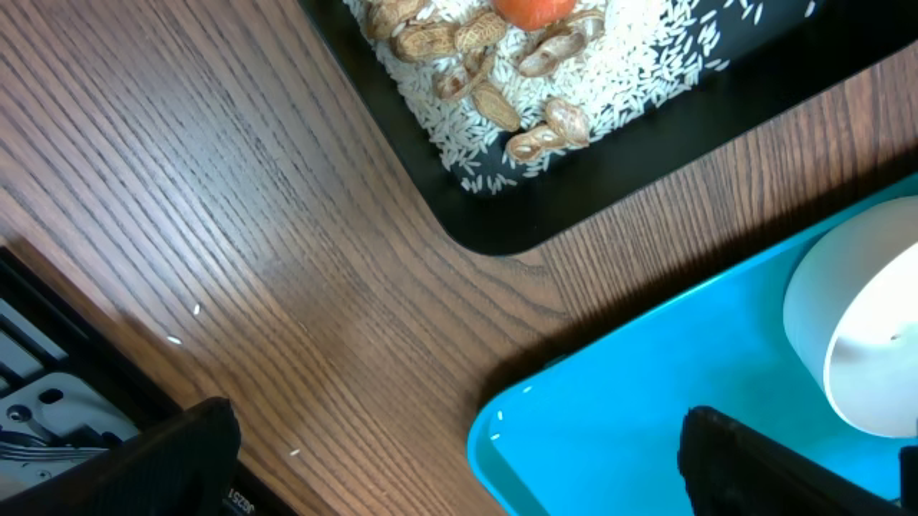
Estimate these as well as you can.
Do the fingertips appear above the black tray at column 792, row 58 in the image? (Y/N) N
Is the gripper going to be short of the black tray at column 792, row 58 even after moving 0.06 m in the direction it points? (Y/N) Y
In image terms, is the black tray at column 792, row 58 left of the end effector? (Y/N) N
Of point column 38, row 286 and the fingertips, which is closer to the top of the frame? point column 38, row 286
